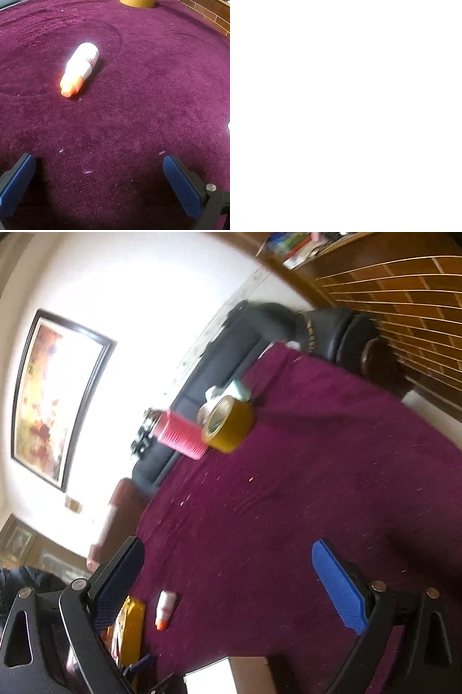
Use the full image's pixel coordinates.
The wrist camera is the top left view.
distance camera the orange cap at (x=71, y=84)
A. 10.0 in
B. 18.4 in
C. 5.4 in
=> C
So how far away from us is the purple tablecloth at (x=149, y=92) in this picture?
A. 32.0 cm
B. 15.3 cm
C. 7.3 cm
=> B
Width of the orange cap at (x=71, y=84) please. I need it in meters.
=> 0.019 m
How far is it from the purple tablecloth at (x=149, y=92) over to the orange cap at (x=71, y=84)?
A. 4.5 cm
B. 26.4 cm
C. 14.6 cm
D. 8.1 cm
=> D
